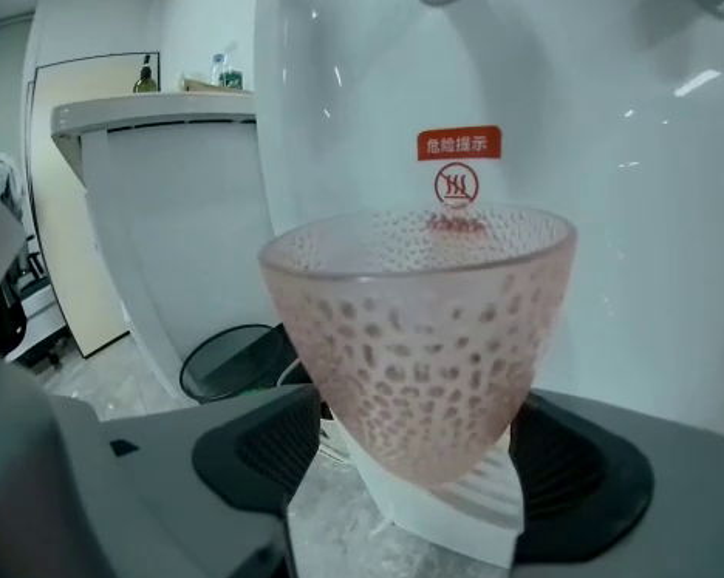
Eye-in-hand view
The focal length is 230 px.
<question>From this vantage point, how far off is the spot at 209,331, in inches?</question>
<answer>19.6 inches or so.</answer>
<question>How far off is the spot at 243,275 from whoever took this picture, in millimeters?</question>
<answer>Maybe 548 millimeters.</answer>
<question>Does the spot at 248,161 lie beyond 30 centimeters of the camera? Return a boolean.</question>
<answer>True</answer>
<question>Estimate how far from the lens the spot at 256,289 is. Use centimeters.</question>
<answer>57.9 centimeters, roughly.</answer>
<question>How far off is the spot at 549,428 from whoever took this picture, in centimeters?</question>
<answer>That's 4.8 centimeters.</answer>
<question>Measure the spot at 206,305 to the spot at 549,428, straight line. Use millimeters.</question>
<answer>Close to 590 millimeters.</answer>
